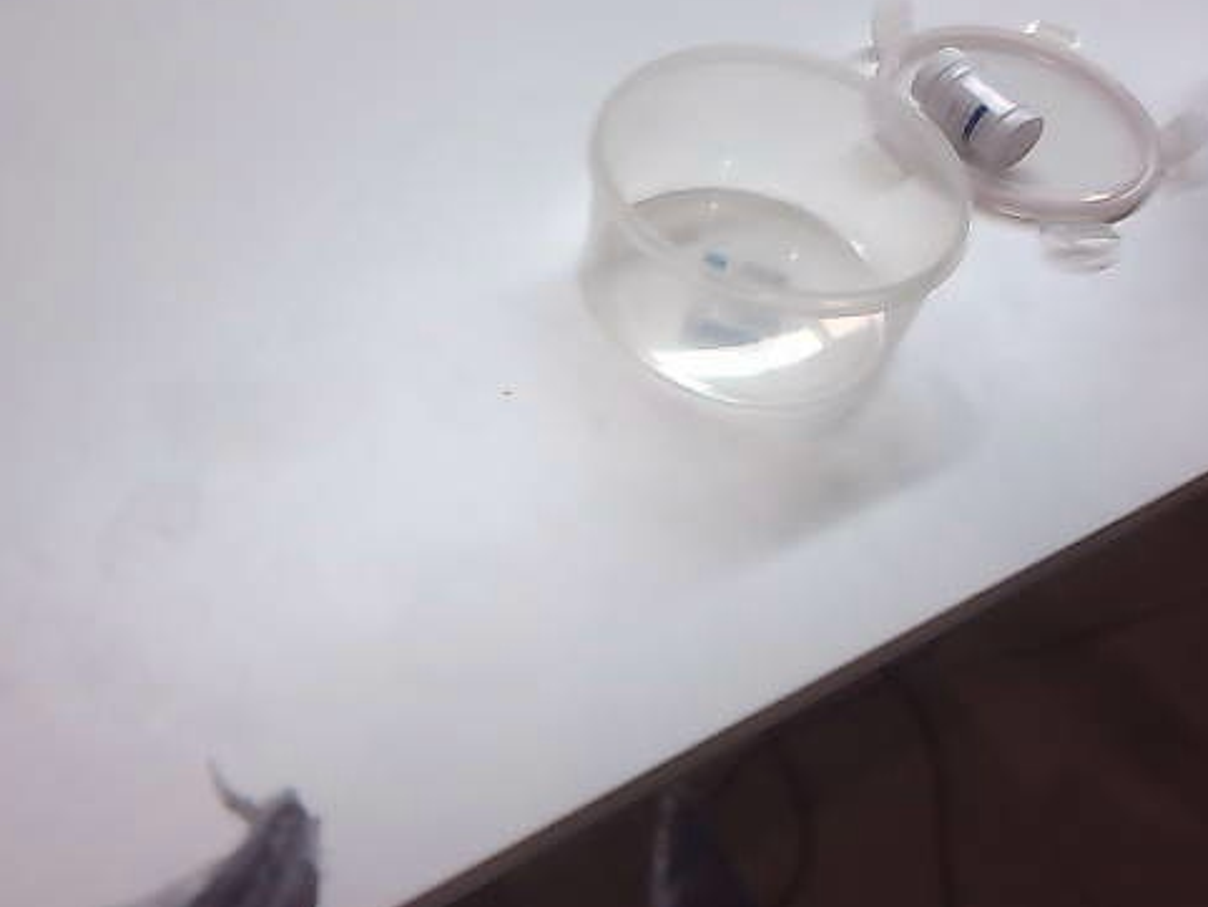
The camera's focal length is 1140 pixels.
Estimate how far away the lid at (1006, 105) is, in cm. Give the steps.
True size ≈ 18.2 cm
Endpoints: (874, 18), (1145, 197)
Size in pixels = sqrt((1145 - 874)^2 + (197 - 18)^2) = 325 px
Depth = focal length * true size / size in pixels = 1140 * 18.2 / 325 = 63.8 cm
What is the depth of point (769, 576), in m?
0.415
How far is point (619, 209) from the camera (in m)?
0.434
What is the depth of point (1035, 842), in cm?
115.8
